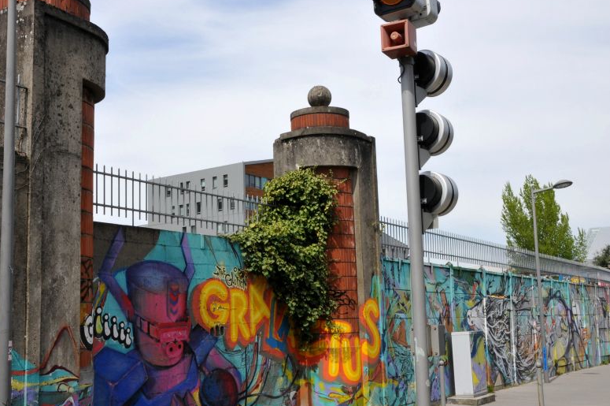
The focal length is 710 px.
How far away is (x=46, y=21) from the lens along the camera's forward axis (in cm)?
781

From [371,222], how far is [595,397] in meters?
7.95

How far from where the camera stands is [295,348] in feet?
43.1

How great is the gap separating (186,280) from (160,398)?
180cm

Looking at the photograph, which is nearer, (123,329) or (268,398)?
(123,329)

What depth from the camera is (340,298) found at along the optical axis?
44.1 feet

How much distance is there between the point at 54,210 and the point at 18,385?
1.89m

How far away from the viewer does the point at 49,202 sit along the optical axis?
301 inches

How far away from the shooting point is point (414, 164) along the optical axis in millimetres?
5715

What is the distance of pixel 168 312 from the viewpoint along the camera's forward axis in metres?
10.3

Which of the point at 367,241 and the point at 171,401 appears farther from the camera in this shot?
the point at 367,241

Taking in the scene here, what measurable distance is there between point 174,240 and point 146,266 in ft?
2.49

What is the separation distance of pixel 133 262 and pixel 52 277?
2.28 metres

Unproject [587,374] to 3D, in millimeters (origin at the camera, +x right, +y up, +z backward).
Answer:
(9647, -5873, -24709)

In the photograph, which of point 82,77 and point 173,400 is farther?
point 173,400

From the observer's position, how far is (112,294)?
9.35 m

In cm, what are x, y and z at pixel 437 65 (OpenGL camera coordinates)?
(108, 112, -592)

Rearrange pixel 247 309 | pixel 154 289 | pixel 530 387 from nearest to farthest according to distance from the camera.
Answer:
1. pixel 154 289
2. pixel 247 309
3. pixel 530 387

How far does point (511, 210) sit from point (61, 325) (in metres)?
53.6

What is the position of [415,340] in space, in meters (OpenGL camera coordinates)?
(0.87, -1.08, -5.62)

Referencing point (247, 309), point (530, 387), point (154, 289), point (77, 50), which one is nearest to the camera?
point (77, 50)

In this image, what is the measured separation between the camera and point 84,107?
28.0 ft

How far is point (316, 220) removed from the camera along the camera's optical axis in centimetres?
1316
